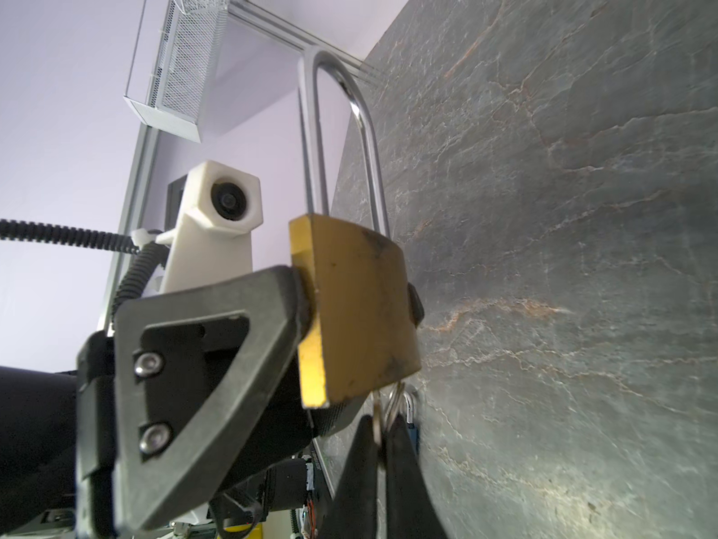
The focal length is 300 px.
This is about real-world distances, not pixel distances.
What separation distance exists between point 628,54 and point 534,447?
0.217m

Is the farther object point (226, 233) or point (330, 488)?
point (226, 233)

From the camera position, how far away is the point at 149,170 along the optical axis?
63.0cm

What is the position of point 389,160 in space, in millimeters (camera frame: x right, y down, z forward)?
(47, -152, 441)

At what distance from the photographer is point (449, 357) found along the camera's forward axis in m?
0.253

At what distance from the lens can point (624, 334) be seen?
0.459 ft

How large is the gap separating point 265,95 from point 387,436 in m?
0.776

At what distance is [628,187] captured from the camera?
0.482 feet

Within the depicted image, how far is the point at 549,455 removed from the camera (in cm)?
16.5

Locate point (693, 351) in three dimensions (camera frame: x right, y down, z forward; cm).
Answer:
(13.9, 3.2, 11.7)

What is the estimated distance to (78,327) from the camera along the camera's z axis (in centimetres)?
63.6

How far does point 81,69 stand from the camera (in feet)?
1.942

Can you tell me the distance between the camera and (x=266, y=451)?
12.8 centimetres

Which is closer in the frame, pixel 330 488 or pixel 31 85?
pixel 330 488

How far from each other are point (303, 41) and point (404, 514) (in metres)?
0.844

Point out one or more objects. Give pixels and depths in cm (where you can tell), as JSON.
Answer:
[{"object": "padlock", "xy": [359, 312], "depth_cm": 8.6}, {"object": "small silver key", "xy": [376, 426]}]

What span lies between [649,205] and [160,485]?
21.9cm

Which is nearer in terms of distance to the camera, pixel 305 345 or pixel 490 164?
pixel 305 345
